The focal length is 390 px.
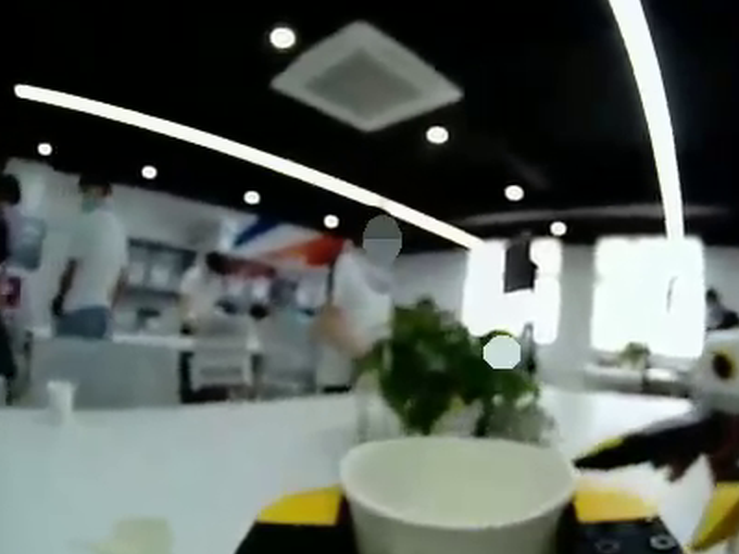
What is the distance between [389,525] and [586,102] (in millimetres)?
3352

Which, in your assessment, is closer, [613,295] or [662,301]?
[662,301]

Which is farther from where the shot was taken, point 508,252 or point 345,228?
point 345,228

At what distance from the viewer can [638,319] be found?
450.3 centimetres

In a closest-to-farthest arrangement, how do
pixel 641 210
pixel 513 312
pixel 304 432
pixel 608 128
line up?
1. pixel 304 432
2. pixel 608 128
3. pixel 641 210
4. pixel 513 312

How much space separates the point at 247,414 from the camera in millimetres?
1012

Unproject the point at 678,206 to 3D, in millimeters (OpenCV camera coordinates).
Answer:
(3121, -842, 3114)

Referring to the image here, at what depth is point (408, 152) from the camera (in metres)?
4.178

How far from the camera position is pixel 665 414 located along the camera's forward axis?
43.09 inches

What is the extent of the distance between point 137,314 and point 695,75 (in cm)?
593.8

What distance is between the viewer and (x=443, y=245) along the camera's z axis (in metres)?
6.947

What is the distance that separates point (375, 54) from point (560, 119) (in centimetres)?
181.7

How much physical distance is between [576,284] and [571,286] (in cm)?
9.2

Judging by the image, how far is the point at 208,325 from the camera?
2798 mm

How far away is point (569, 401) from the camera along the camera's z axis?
4.740ft

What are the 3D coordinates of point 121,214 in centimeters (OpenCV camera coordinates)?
(-322.3, -87.5, 428.9)

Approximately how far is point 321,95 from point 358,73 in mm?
382

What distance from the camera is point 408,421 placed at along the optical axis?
76.8cm

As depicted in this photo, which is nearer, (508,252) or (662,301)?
(508,252)

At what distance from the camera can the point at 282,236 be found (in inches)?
237.09

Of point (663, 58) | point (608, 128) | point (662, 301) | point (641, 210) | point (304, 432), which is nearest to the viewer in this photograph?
point (304, 432)

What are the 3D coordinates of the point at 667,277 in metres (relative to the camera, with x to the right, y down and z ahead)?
(4.047, -0.106, 4.296)

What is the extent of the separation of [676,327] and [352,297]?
4.839 metres
